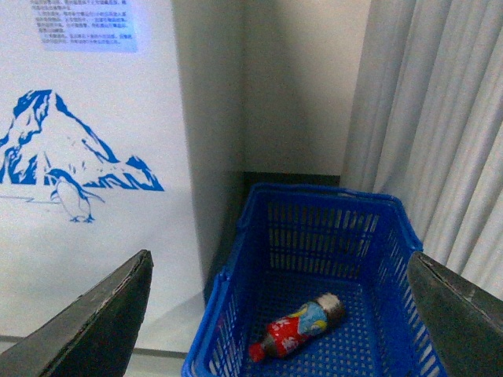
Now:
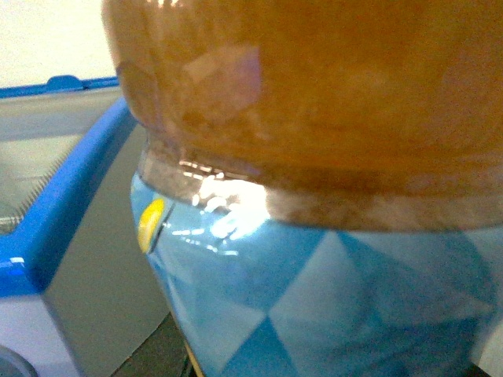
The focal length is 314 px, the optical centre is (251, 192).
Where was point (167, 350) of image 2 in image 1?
on the gripper
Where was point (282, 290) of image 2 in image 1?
out of view
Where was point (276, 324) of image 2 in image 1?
out of view
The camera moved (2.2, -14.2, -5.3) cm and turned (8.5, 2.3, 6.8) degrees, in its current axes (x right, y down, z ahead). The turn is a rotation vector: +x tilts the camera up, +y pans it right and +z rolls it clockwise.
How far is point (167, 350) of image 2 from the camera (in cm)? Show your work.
Match in image 1: it moves with the camera, so can't triangulate
Depth by eye ≈ 7.0 cm
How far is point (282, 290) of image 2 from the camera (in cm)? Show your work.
Match in image 1: out of view, so can't triangulate
Depth by eye ≈ 15.5 cm
